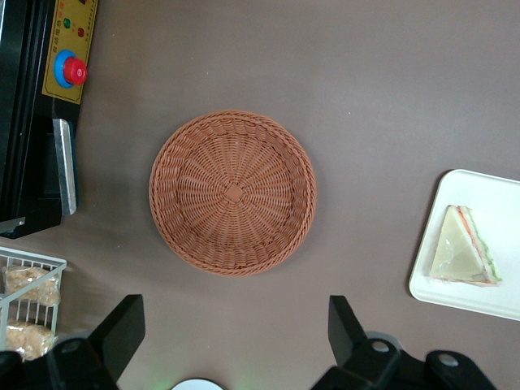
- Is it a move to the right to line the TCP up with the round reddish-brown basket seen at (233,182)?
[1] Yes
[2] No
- [2]
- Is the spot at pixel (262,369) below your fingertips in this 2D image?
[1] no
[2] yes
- [2]
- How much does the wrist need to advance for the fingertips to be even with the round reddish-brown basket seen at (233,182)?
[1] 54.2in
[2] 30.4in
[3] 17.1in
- [3]
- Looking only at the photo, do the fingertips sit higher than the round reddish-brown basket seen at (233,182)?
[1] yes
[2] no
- [2]
